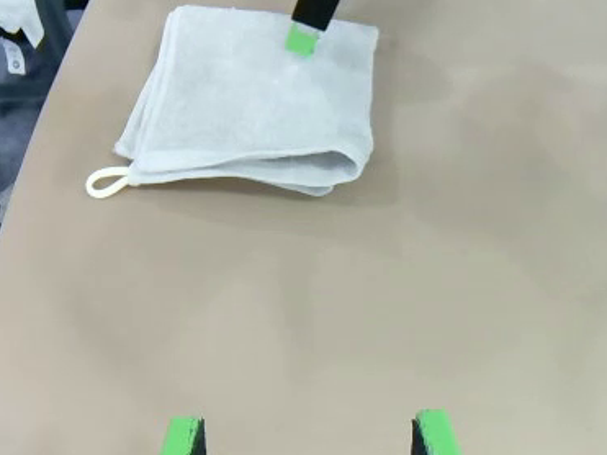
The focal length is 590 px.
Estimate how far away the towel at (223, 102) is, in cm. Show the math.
Actual size ≈ 19.7 cm
Edge pixels: (136, 102), (370, 102)
Size in the image = 370 - 136 = 234 px
Distance = focal length * actual size / size in the image = 590 * 19.7 / 234 = 49.7 cm
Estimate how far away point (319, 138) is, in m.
0.465
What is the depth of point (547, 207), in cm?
46.0
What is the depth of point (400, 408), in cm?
39.5
